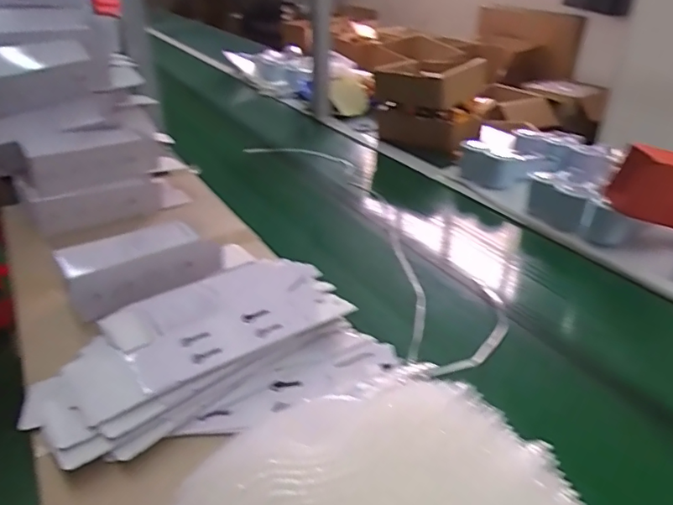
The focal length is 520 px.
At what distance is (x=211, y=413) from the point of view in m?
0.50

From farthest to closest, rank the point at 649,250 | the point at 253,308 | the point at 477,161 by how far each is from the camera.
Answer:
the point at 477,161 → the point at 649,250 → the point at 253,308

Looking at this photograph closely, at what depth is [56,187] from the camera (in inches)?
30.28

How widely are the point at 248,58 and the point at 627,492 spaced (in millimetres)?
1595

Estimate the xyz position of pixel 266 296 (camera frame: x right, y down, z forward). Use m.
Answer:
(-0.081, 0.051, 0.599)

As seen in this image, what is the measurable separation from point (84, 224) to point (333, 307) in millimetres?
486

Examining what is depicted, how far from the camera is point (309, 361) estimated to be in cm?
56.2

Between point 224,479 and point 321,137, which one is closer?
point 224,479

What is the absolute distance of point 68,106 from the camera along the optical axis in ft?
2.74

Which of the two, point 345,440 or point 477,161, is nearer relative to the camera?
point 345,440

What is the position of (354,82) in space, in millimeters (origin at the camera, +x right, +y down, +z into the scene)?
(48, -453, 1386)

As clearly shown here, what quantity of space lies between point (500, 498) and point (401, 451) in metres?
0.07

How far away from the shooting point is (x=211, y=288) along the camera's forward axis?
2.034ft

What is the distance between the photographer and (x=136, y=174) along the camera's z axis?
0.86 m

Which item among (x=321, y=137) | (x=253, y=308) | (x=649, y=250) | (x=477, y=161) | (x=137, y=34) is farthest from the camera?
(x=321, y=137)

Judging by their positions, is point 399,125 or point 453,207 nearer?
point 453,207

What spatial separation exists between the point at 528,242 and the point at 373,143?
1.553 ft

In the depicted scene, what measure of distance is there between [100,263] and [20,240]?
25.5 cm

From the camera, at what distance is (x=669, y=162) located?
2.276 ft

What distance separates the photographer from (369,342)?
0.60m

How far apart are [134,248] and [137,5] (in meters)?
0.68

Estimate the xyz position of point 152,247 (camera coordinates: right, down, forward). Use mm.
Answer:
(-232, -7, 654)

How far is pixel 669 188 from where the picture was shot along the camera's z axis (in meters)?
0.71
